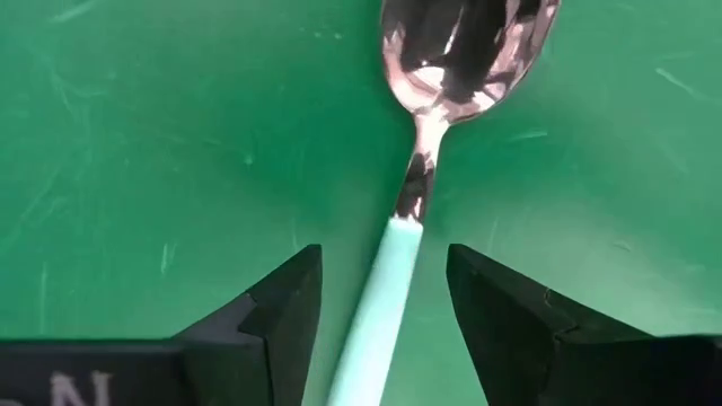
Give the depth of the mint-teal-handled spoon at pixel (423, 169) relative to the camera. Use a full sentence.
The distance from the camera to the mint-teal-handled spoon at pixel (423, 169) is 0.107 m.

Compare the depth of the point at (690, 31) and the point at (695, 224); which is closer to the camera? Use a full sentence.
Of the point at (695, 224) and the point at (690, 31), the one nearer the lens is the point at (690, 31).

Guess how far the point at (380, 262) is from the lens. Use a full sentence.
The distance between the camera and the point at (380, 262) comes out to 0.118 m.

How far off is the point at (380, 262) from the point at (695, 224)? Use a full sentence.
From the point at (695, 224) to the point at (380, 262) it is 0.101 m.

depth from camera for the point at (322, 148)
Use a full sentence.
Measured from the camera, the point at (322, 148) is 0.110 m away.

